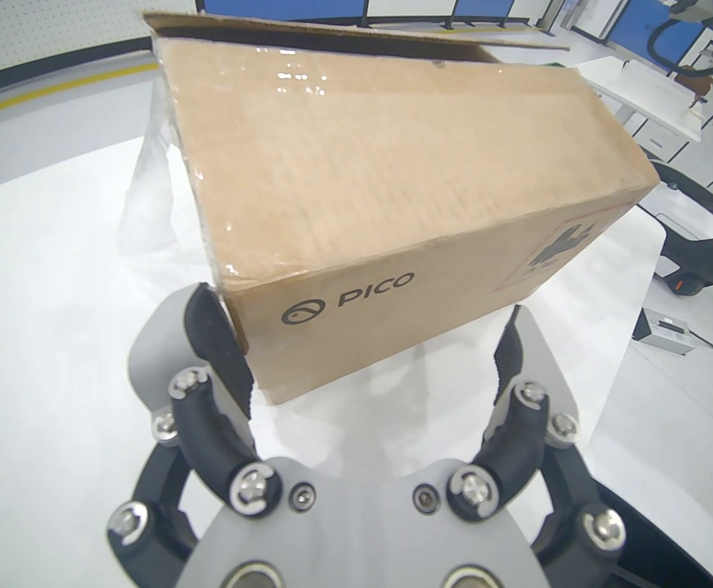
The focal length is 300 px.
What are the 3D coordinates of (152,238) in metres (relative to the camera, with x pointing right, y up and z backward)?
(-0.208, 0.056, -0.295)

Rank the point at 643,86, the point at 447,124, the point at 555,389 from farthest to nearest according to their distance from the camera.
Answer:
1. the point at 643,86
2. the point at 447,124
3. the point at 555,389

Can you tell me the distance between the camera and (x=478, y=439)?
24.1 cm

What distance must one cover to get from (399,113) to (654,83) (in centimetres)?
168.8

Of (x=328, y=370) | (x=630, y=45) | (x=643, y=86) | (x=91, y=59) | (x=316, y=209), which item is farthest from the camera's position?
(x=630, y=45)

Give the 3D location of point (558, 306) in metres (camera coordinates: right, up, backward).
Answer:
(0.235, -0.015, -0.332)

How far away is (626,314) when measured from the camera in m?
0.343

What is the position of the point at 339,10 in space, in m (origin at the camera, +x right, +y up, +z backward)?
(-0.148, 2.304, -2.247)

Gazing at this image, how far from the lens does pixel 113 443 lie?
0.200 meters

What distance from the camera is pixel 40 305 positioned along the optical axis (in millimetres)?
241

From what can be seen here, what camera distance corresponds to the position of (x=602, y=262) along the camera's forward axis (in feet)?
1.275

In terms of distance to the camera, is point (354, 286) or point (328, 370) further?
point (328, 370)

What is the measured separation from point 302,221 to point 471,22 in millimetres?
4796

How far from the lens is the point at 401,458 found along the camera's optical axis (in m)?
0.224

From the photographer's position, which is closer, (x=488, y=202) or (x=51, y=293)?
(x=488, y=202)

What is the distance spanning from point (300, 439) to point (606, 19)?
8.083 meters

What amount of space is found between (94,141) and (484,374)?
6.062ft

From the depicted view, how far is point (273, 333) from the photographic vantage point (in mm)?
128

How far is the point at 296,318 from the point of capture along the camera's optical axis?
4.97 inches

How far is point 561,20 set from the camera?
455.0 cm

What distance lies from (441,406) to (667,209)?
1703 millimetres

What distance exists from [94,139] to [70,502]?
1.737 metres

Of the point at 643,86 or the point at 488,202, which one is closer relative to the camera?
the point at 488,202
